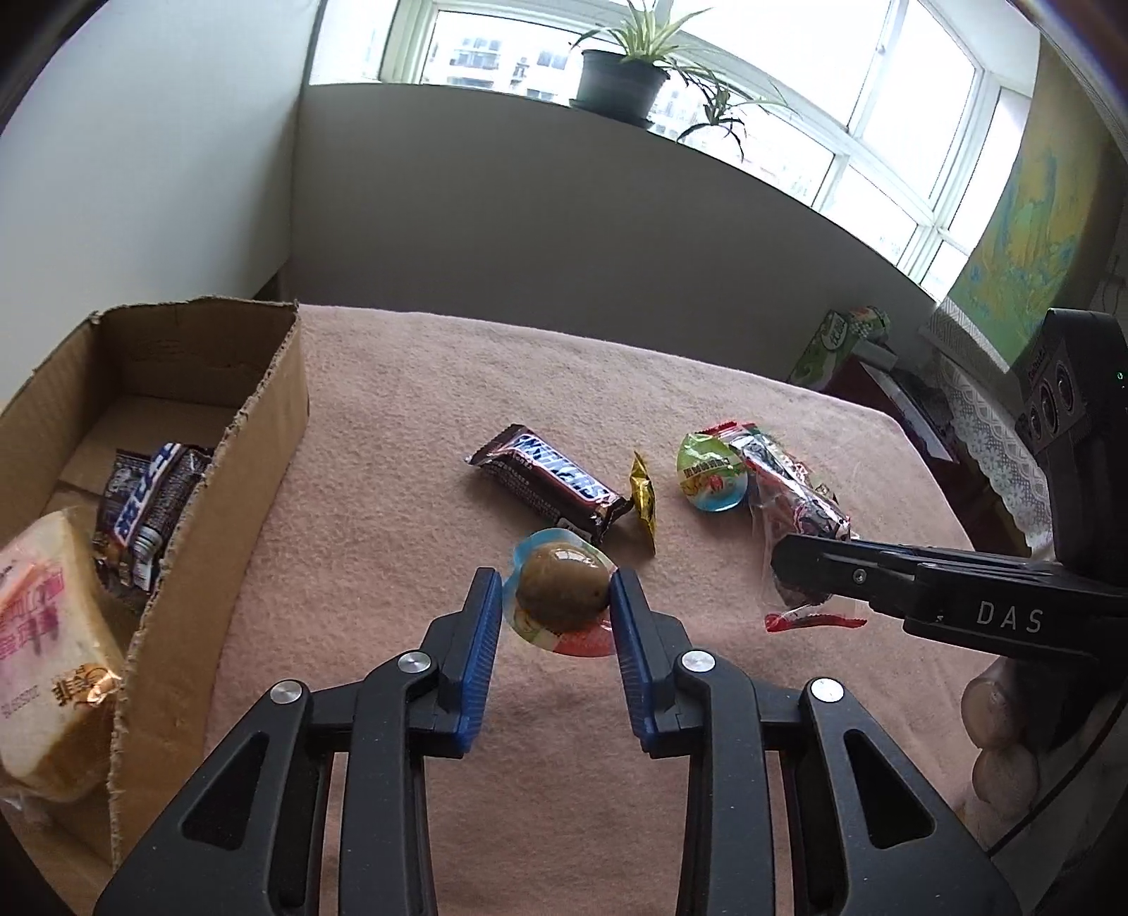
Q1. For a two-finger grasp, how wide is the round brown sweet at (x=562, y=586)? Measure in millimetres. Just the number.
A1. 25

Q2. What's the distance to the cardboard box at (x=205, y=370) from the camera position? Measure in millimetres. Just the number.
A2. 173

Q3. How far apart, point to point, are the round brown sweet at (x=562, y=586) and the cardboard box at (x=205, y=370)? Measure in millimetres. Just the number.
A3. 217

